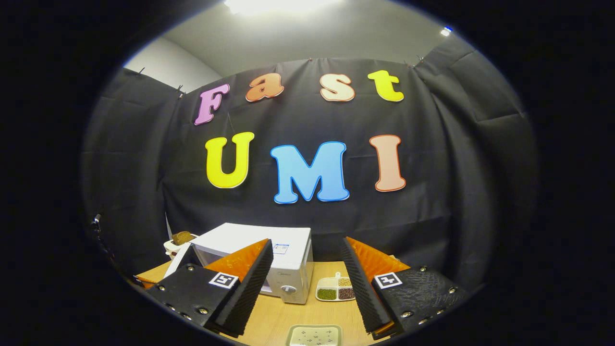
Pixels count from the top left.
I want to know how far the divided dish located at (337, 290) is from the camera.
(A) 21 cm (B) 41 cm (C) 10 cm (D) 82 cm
(B)
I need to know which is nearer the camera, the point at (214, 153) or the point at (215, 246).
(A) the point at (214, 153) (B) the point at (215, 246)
(B)
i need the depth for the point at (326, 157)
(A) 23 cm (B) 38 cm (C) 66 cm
(C)
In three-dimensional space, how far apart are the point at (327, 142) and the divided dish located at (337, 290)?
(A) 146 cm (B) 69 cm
(B)
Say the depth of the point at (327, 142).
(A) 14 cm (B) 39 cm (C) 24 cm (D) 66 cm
(D)
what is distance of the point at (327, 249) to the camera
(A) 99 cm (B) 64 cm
(B)
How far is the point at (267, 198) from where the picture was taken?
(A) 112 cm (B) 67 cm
(B)
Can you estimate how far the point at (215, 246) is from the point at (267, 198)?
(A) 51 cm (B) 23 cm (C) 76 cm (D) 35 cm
(D)
